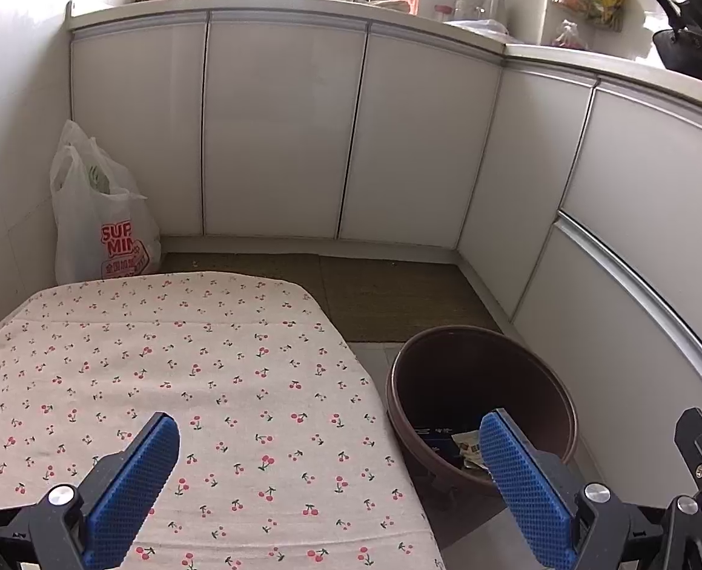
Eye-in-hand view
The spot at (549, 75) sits 696 millimetres from the camera.
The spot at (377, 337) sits 906 millimetres from the camera.
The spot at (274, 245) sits 1112 millimetres from the camera.
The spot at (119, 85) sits 730 millimetres from the camera.
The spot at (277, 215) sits 1046 millimetres from the camera.
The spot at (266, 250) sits 1119 millimetres from the camera.
